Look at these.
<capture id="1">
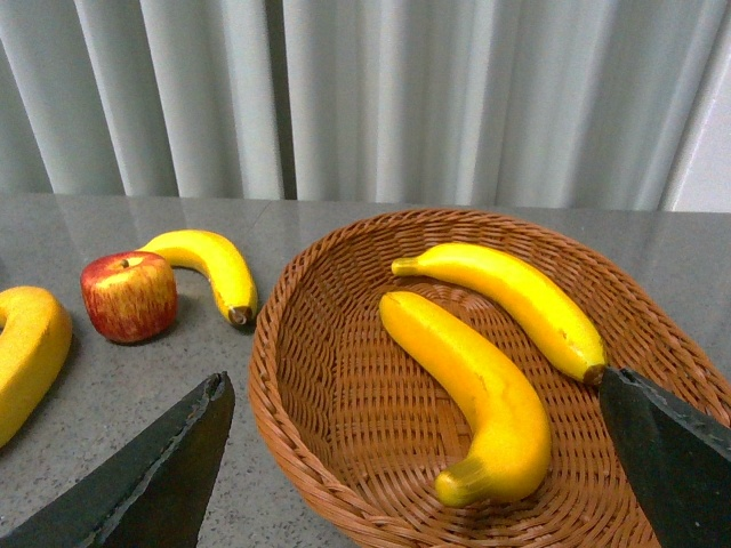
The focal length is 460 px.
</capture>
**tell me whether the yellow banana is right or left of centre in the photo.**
left

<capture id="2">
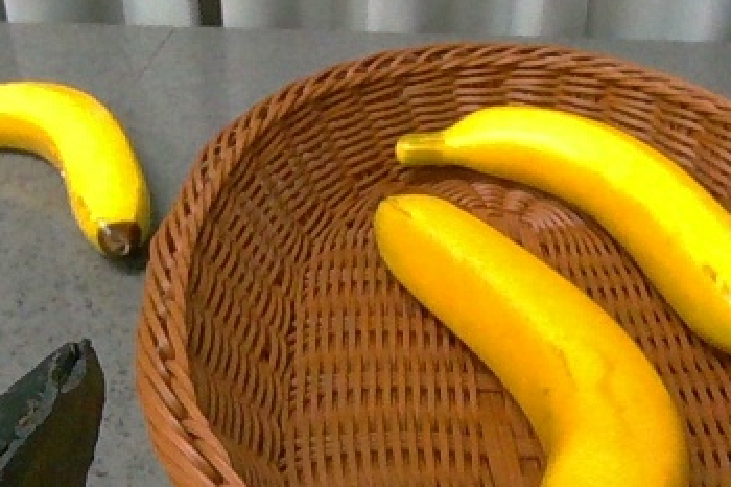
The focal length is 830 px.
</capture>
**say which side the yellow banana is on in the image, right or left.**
right

